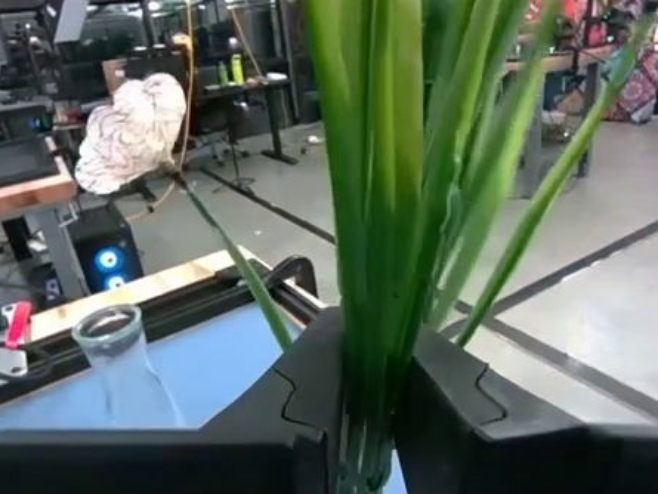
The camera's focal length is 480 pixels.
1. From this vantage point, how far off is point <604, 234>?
Around 260 centimetres.
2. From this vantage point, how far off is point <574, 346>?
Around 181 centimetres.
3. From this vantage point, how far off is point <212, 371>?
Around 49 centimetres.
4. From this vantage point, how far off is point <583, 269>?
Around 230 centimetres.
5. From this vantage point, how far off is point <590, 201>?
Around 302 centimetres.
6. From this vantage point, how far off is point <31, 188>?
Around 132 centimetres.
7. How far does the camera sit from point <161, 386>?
36 centimetres, roughly.
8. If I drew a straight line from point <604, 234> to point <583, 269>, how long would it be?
My estimate is 45 centimetres.
